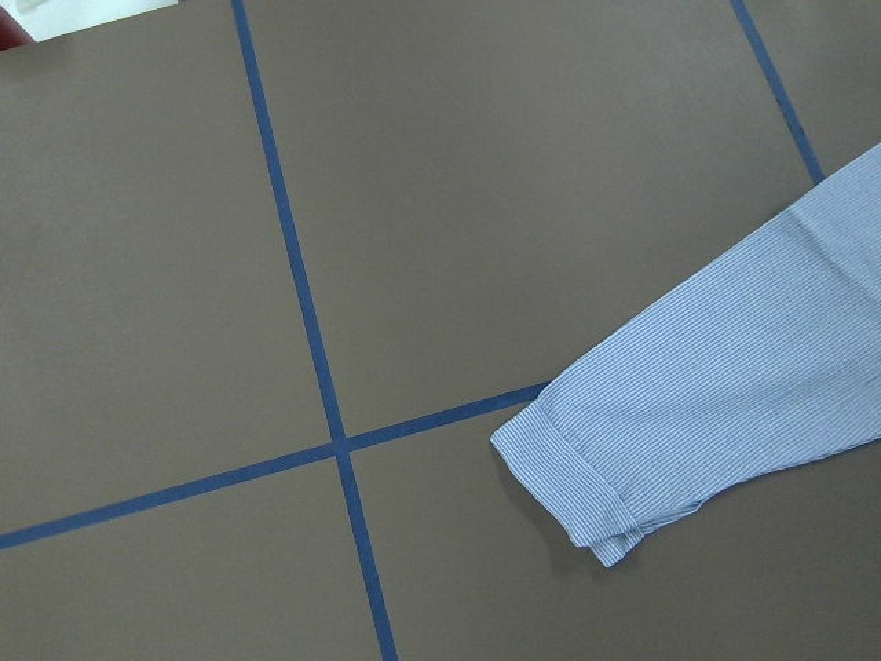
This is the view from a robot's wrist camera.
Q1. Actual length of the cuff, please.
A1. 11.4 centimeters.

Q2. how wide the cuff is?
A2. 4.2 centimeters.

